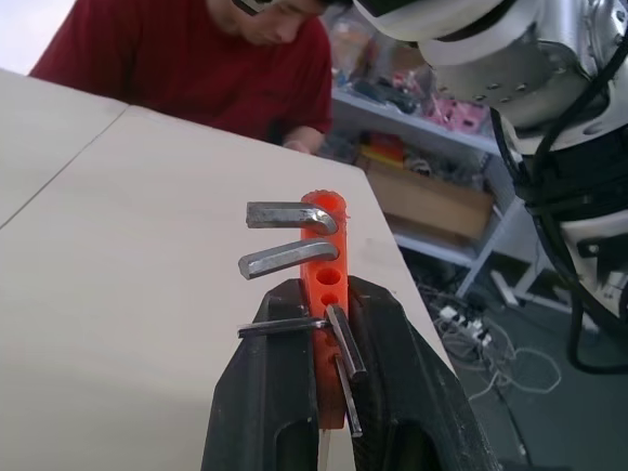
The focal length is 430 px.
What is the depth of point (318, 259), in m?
0.079
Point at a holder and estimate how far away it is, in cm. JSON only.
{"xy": [325, 279], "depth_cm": 8.2}
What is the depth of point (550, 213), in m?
0.234
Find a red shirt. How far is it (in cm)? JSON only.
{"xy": [210, 61], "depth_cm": 79.2}
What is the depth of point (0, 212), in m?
0.349
